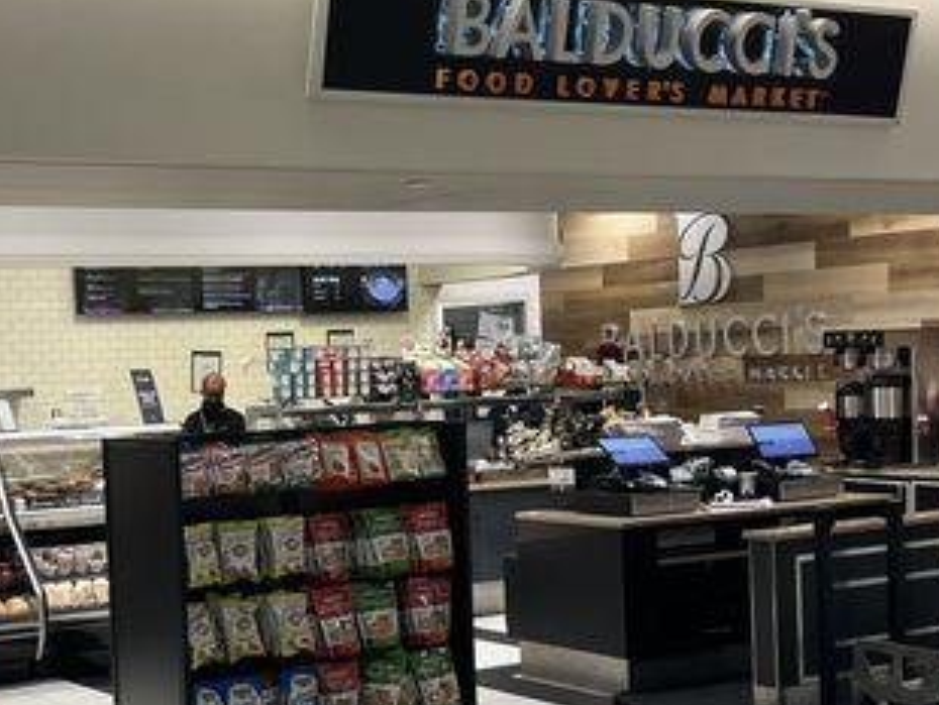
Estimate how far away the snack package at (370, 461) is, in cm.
721.1
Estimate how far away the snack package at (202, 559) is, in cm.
680.9
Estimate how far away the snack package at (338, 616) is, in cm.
709.8
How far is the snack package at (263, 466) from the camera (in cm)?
698.0
